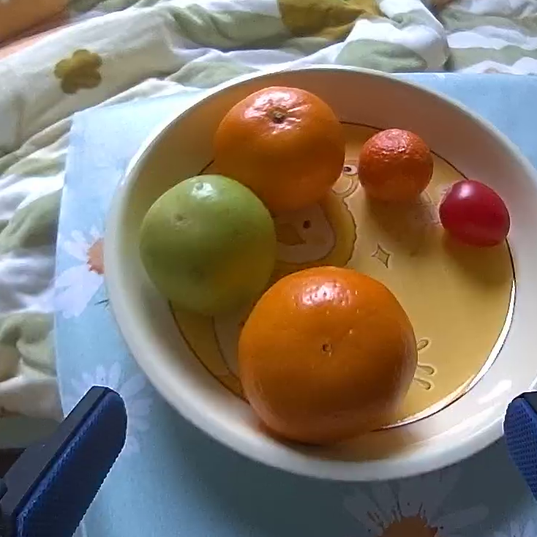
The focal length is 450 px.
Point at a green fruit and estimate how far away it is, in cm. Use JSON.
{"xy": [208, 244], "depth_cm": 14.8}
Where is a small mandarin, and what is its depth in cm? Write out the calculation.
Pixel: (396, 164)
Edges: (393, 203), (397, 129)
Span in the image = sqrt((397 - 393)^2 + (203 - 129)^2) = 74 px
Physical span ≈ 3.5 cm
Depth = focal length * physical span / span in the image = 450 * 3.5 / 74 = 21.3 cm
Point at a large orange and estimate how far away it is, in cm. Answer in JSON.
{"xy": [326, 354], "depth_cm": 12.6}
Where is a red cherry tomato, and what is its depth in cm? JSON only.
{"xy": [475, 213], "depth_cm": 19.3}
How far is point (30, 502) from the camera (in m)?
0.061
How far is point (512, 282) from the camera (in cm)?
19.9
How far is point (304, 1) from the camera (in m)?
0.581
